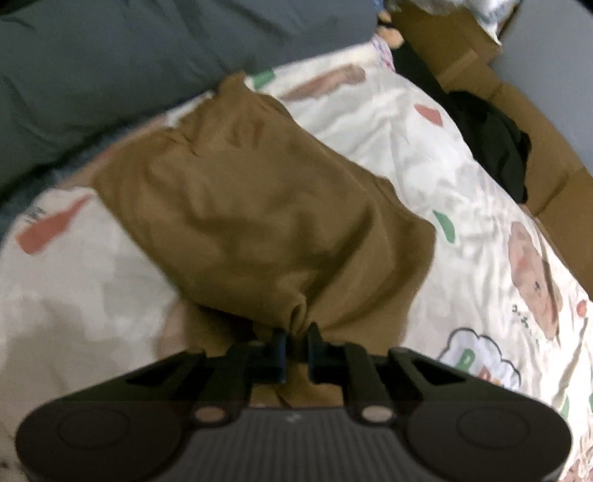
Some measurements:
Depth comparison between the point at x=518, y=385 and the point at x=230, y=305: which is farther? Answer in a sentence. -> Between the point at x=518, y=385 and the point at x=230, y=305, the object deeper in the scene is the point at x=518, y=385.
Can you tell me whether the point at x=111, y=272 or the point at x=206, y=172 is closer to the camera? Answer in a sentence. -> Of the point at x=111, y=272 and the point at x=206, y=172, the lower depth value goes to the point at x=111, y=272.
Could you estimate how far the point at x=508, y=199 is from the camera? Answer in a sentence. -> The distance from the camera to the point at x=508, y=199 is 19.3 in.
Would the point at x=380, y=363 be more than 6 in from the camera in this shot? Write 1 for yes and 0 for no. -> 0
